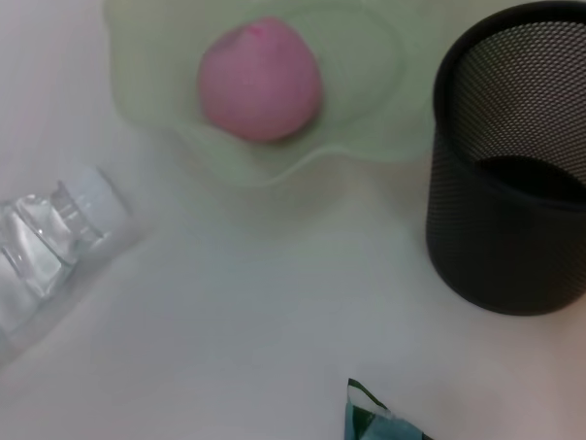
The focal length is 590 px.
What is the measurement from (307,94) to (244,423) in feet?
0.523

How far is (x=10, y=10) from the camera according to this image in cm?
41.9

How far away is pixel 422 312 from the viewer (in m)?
0.266

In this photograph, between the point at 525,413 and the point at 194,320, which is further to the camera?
the point at 194,320

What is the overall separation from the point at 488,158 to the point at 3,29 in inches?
13.16

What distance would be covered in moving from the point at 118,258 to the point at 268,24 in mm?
142

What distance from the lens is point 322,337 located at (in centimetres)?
26.8

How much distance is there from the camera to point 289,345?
10.58 inches

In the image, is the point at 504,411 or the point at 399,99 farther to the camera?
the point at 399,99

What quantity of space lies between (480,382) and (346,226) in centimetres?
9.6

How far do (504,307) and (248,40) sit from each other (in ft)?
0.579

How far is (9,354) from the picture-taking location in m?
0.290

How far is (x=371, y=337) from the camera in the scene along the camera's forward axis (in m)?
0.264

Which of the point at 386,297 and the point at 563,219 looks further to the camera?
the point at 386,297

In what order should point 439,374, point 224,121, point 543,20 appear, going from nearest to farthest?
point 543,20 → point 439,374 → point 224,121

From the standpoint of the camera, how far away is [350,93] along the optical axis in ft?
1.093

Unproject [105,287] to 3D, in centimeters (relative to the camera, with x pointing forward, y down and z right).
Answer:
(30.0, 3.4, -9.5)

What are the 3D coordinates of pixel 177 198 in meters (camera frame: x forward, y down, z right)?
(0.320, -0.012, -0.063)

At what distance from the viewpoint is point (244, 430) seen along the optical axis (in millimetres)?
253

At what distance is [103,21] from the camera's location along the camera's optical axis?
398 mm

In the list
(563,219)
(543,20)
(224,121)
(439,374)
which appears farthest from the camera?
(224,121)

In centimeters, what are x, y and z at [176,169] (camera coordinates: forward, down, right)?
(33.0, -2.8, -6.5)

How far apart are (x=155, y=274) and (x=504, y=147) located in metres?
0.182
